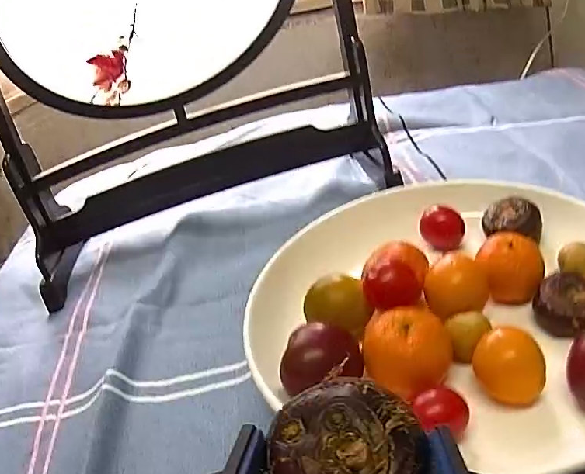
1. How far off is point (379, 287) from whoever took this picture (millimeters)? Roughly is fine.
246
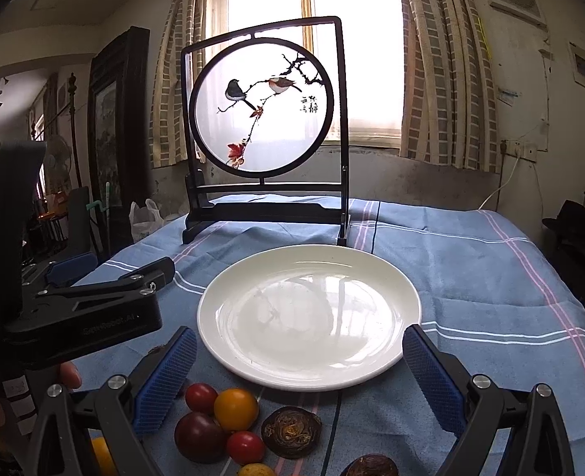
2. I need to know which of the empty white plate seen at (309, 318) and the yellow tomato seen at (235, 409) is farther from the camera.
empty white plate
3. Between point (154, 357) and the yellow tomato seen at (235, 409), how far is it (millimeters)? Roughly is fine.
114
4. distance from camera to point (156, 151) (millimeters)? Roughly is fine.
1100
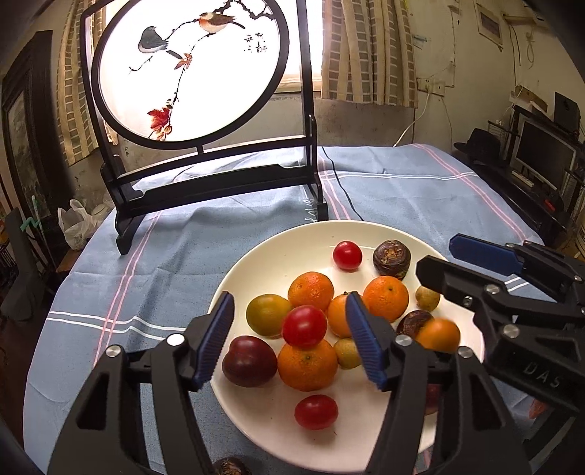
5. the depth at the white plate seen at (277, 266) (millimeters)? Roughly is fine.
242
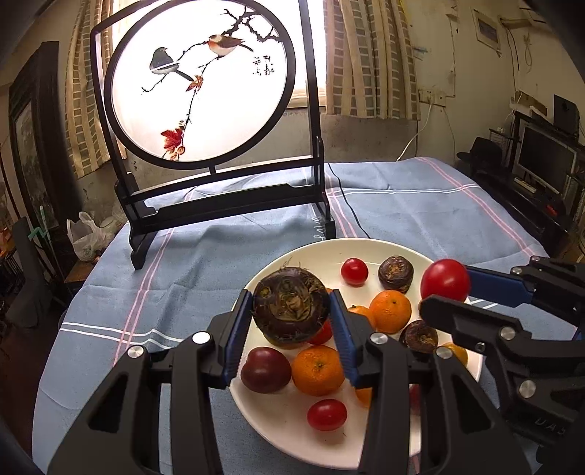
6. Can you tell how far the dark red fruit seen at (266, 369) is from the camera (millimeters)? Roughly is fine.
152
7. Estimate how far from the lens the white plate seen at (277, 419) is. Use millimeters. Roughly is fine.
138
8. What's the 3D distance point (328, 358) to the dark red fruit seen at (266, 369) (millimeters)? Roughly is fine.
49
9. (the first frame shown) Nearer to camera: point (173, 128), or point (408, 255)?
point (408, 255)
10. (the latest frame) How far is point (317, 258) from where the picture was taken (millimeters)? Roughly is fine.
275
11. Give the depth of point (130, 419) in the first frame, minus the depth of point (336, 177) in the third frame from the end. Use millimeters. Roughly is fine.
-890
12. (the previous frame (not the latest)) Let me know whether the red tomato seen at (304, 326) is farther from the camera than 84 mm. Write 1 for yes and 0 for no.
1
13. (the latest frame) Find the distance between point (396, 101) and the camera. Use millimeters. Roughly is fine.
713
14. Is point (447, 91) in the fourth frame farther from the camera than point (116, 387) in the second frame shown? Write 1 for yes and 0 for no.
1
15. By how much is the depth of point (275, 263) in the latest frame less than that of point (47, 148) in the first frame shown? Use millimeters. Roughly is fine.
857
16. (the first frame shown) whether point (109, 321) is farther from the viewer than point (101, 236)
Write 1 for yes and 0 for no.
0
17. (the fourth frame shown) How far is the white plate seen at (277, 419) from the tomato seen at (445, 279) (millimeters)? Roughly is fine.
160
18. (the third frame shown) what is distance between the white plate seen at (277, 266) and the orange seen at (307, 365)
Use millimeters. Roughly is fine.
123
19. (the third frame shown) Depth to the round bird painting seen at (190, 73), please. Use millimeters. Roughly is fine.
225
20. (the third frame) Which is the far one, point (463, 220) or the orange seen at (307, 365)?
point (463, 220)
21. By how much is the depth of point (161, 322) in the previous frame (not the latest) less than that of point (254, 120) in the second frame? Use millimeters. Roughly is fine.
262
